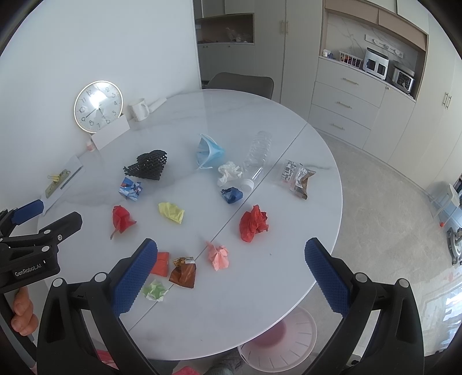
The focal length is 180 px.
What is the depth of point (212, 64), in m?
2.135
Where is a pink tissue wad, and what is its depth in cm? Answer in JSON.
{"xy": [218, 255], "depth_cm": 33.6}
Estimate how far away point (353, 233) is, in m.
1.111
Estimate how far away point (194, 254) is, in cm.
36.0
